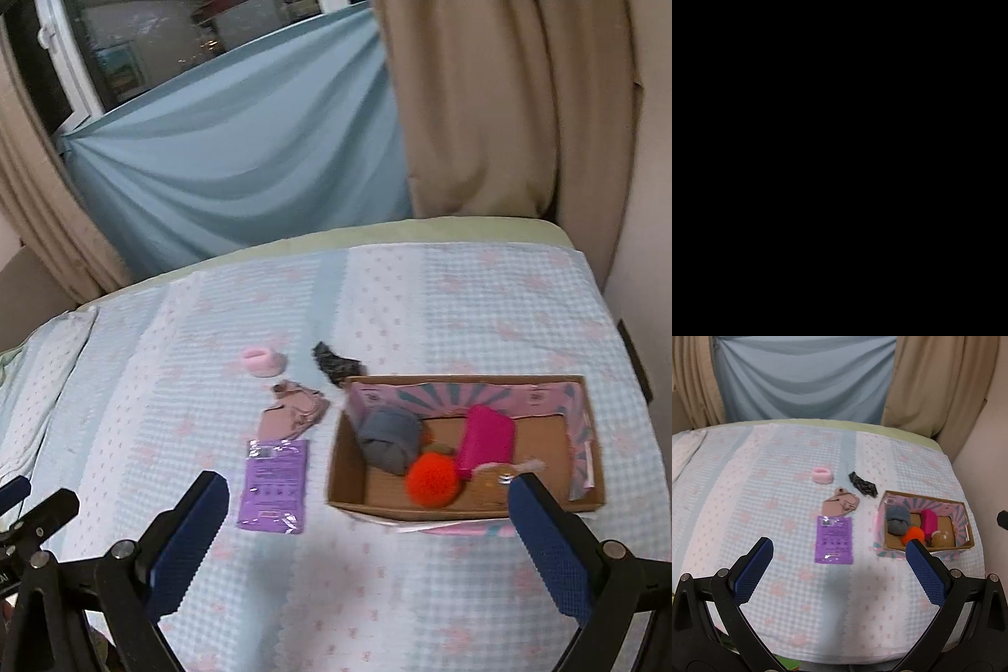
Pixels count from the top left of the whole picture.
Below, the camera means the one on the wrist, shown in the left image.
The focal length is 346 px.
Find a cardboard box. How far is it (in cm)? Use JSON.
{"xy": [581, 411], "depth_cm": 35.6}
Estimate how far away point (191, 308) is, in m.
0.781
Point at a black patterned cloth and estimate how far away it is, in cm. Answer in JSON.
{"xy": [337, 363], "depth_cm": 54.2}
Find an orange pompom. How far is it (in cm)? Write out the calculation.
Location: (431, 479)
Edge pixels: (403, 479), (462, 479)
Size in the image = 462 - 403 = 59 px
Actual size ~ 6.9 cm
Depth = focal length * actual size / size in the image = 346 * 6.9 / 59 = 40.5 cm
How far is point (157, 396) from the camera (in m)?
0.634
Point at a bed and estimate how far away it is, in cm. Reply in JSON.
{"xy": [420, 612], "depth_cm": 33.2}
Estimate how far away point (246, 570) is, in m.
0.402
